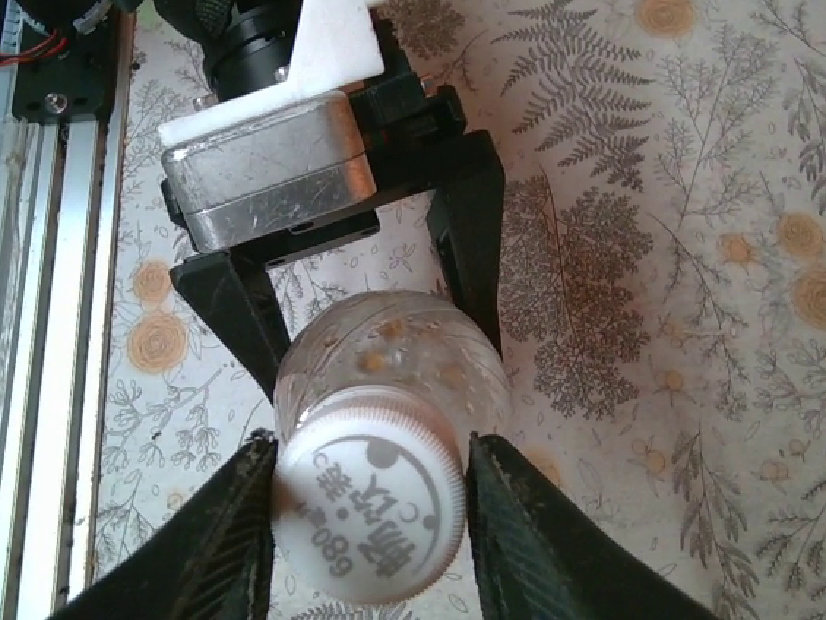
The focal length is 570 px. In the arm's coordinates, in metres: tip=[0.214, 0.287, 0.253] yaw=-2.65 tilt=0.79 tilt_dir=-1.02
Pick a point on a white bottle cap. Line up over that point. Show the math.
White bottle cap: at (369, 511)
Going straight down, the gripper lands at: (375, 465)
Error right in the picture: about 0.000 m
Error up in the picture: about -0.007 m
Picture right, in the arm's axes = (cos(yaw), sin(yaw)) = (cos(-2.65), sin(-2.65)) = (-0.882, -0.472)
Picture up, in the arm's axes = (-sin(yaw), cos(yaw)) = (0.472, -0.882)
Move = error right * picture right + error up * picture up = 0.000 * (-0.882, -0.472) + (-0.007) * (0.472, -0.882) = (-0.003, 0.006) m
Target = tip + move = (0.214, 0.287) + (-0.003, 0.006) = (0.211, 0.293) m
Distance to move = sqrt((-0.003)^2 + 0.006^2) = 0.007 m
Lined up to begin with (within 0.02 m)? 0.007 < 0.02, so yes
